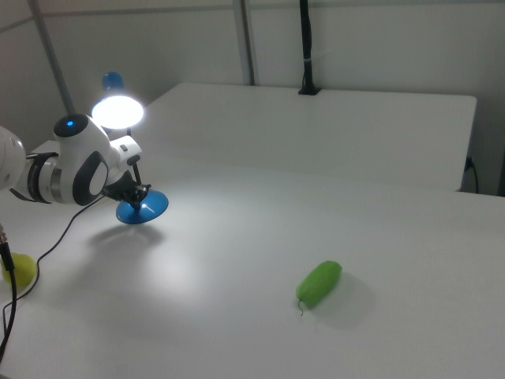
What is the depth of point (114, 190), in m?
1.113
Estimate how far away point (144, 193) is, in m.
1.163
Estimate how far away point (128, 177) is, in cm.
112.1
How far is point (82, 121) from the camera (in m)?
0.948
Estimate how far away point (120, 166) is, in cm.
106.1
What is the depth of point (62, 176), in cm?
92.7
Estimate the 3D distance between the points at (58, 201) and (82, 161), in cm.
9.6
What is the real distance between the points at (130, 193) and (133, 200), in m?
0.043
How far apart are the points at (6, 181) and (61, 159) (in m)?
0.205
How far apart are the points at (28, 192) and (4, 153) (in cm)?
25.5
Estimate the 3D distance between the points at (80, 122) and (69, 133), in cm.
3.1
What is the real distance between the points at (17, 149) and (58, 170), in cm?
19.5
